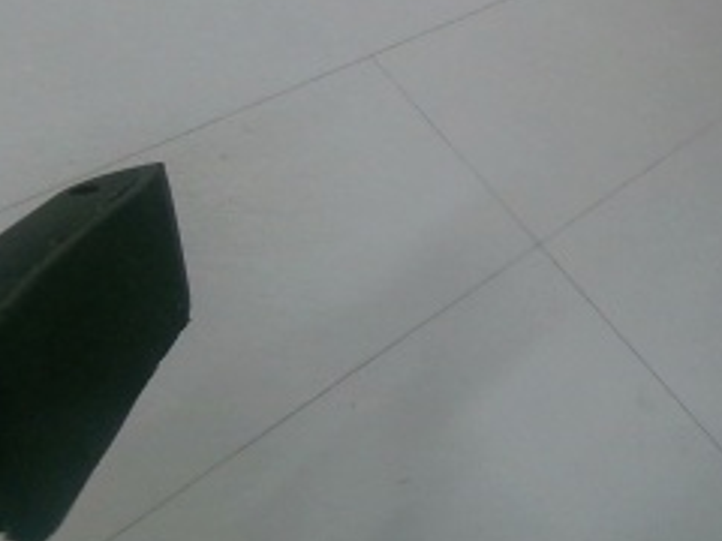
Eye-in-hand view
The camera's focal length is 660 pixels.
At what distance from the camera does the point at (224, 356) appear? (in centimetres) The z-distance from the camera to the point at (224, 356) is 18.1cm.
Need to know the nearer one: the point at (609, 416) or the point at (503, 163). When the point at (609, 416) and the point at (503, 163) are compared by distance to the camera, the closer is the point at (609, 416).
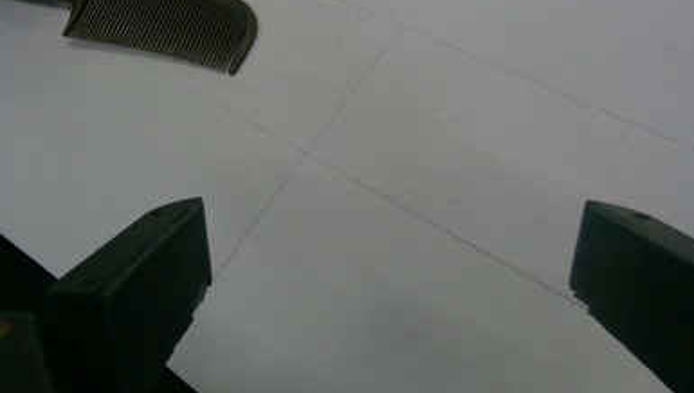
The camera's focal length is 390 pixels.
At what distance from the camera does the point at (54, 125) appear? (in centimetres) The z-distance from the camera to the point at (54, 125) is 20.8cm.
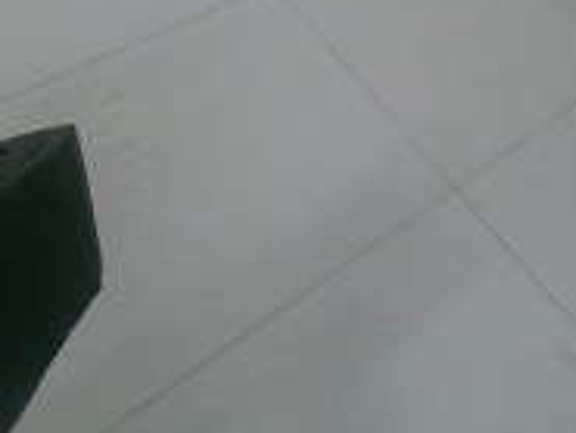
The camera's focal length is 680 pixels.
At what distance from the camera does the point at (387, 306) appear? (in centimetres) The z-distance from the camera to the point at (387, 306) is 18.1cm.
